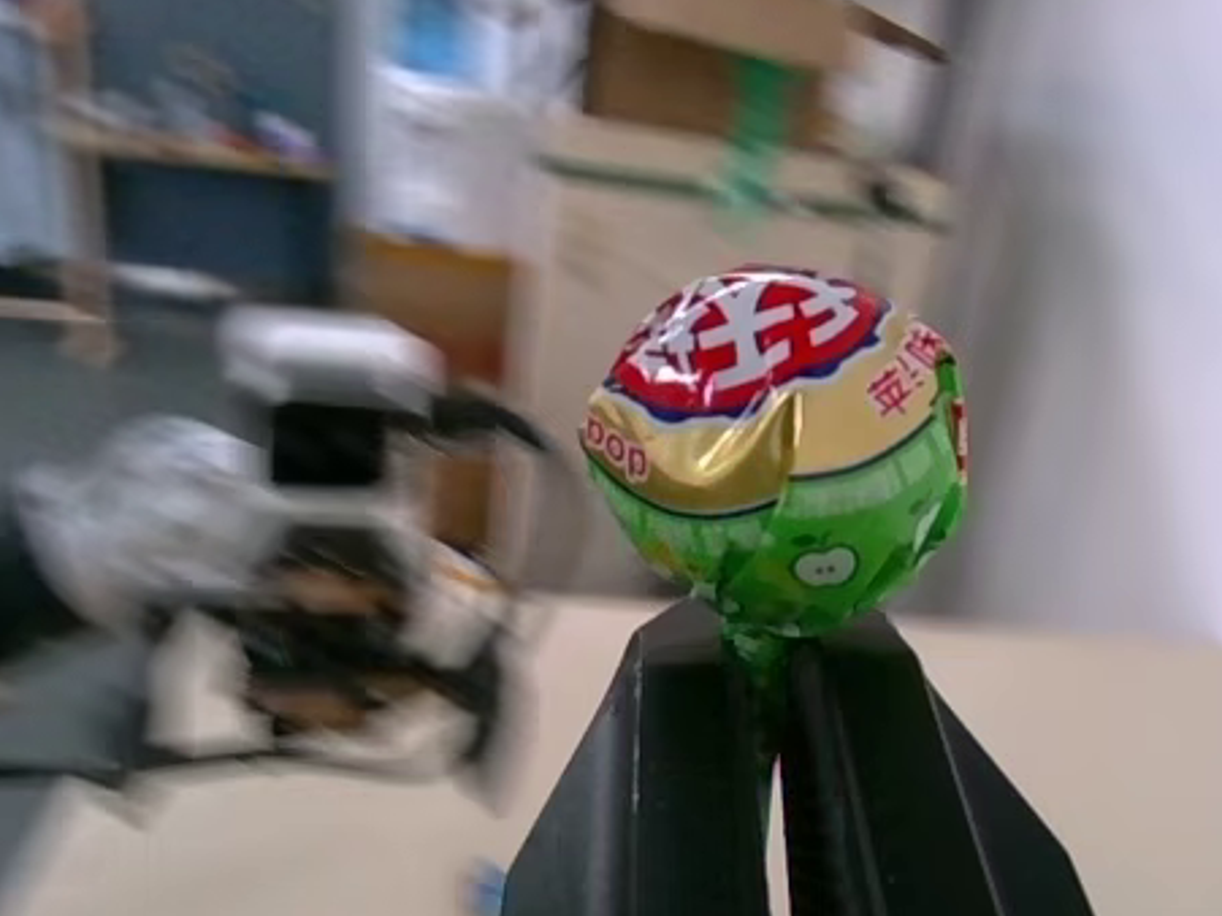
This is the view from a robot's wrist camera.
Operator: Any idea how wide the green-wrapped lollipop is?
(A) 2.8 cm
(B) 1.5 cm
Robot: A
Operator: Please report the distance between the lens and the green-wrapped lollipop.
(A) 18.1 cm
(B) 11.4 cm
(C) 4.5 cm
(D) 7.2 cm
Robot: D
